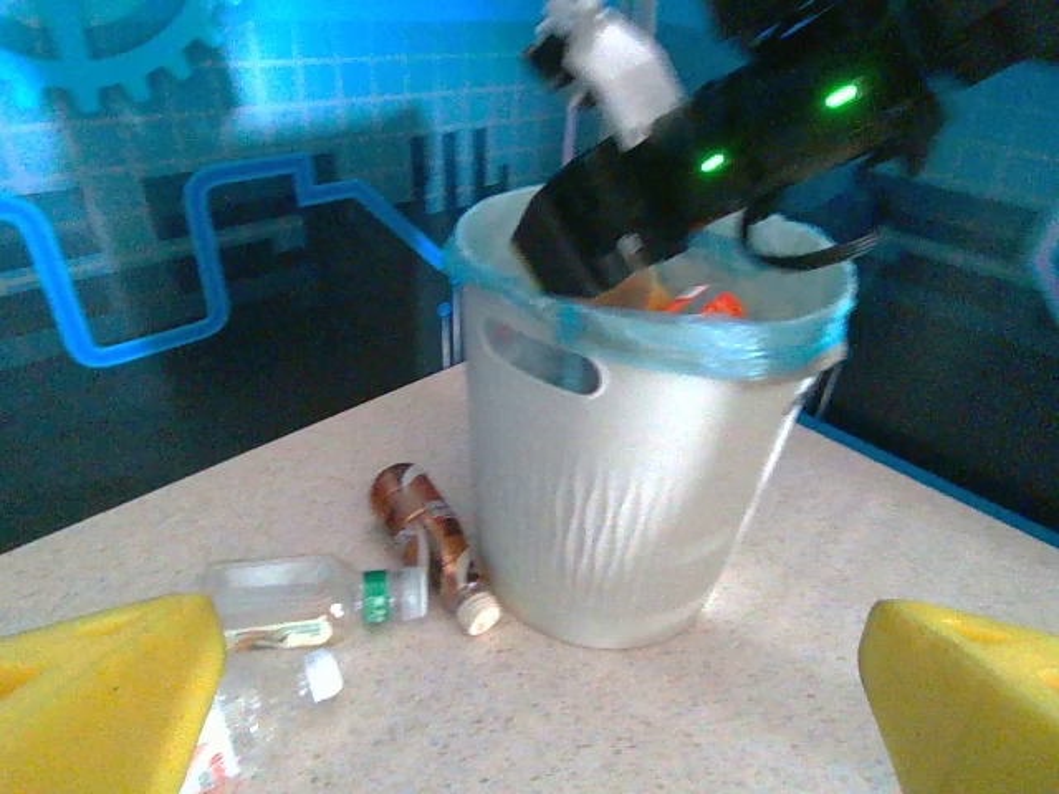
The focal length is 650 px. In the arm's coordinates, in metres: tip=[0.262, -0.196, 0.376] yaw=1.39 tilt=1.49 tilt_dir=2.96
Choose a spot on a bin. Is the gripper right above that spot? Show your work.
Bin: at (629, 497)
Going straight down, the gripper lands: below the image
Gap right in the image ≈ 0.070 m
Gap up in the image ≈ 0.252 m
Image right, in the arm's axes = (cos(yaw), sin(yaw)) = (cos(1.39), sin(1.39)) = (0.180, 0.984)
Image up, in the arm's axes = (-sin(yaw), cos(yaw)) = (-0.984, 0.180)
Move = gap right × image right + gap up × image up = 0.070 × (0.180, 0.984) + 0.252 × (-0.984, 0.180) = (-0.235, 0.114) m
Target = tip + move = (0.262, -0.196) + (-0.235, 0.114) = (0.027, -0.082) m
Distance to move = √((-0.235)² + 0.114²) = 0.261 m
Lined up (within 0.02 m)? 0.261 ≥ 0.02, so no
